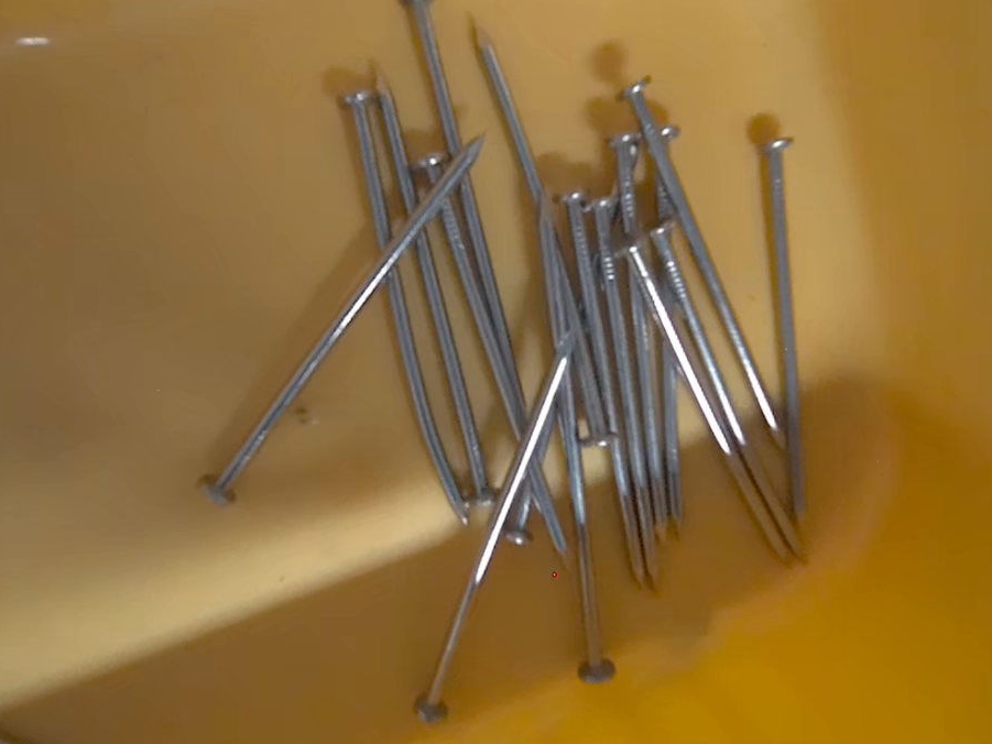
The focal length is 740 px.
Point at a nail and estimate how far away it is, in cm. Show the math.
Position in the image: (468, 156)
Edges: (211, 498), (479, 152)
Size in the image = sqrt((479 - 211)^2 + (498 - 152)^2) = 438 px
Real size: about 7.5 cm
Distance = focal length * real size / size in the image = 740 * 7.5 / 438 = 12.7 cm
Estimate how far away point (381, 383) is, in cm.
13.5
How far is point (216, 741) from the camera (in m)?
0.137
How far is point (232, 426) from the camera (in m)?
0.131
